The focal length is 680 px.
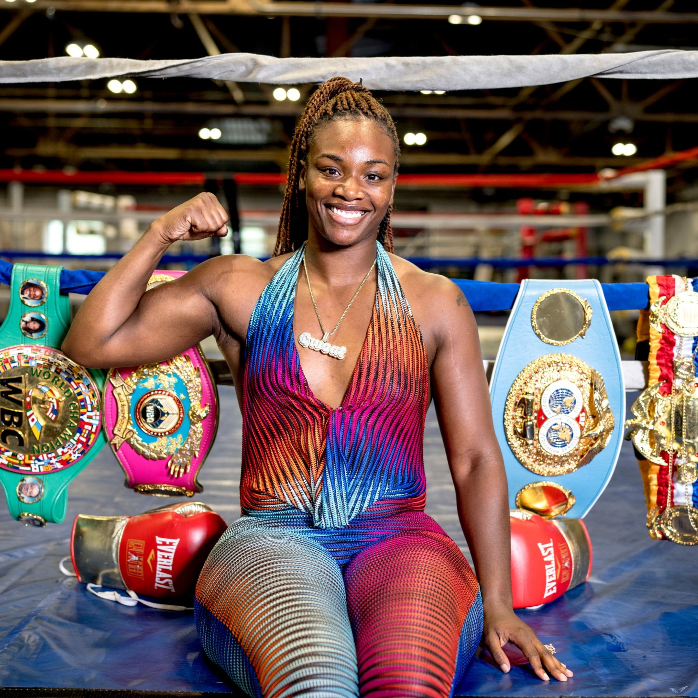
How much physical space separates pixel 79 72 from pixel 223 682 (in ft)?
4.44

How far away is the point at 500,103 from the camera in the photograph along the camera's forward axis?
851cm

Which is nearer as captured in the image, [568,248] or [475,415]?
[475,415]

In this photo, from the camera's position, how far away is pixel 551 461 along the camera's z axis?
1.55 meters

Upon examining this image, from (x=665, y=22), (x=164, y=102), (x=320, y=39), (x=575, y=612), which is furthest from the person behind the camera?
(x=164, y=102)

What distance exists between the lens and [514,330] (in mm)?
1569

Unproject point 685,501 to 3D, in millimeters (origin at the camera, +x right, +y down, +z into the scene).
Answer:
(768, 348, 1560)

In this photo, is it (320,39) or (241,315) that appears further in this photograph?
(320,39)

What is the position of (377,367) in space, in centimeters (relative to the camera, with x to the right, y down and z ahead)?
(5, 3, 120)

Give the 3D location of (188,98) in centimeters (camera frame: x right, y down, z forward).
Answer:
(-223, -349, 955)

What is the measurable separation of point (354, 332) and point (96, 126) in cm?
1071

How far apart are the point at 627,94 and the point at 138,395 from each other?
8.90 m

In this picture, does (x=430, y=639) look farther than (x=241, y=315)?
No

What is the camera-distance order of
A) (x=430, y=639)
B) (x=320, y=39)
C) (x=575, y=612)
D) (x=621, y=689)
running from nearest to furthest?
(x=430, y=639) → (x=621, y=689) → (x=575, y=612) → (x=320, y=39)

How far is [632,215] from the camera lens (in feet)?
18.0

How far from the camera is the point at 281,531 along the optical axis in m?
1.14

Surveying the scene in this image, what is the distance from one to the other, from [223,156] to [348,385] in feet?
38.9

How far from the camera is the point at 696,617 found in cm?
138

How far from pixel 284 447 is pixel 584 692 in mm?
629

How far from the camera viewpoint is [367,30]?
6234mm

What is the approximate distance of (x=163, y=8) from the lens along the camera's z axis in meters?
5.56

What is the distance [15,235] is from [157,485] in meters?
8.08

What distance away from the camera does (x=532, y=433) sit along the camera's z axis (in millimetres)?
1544
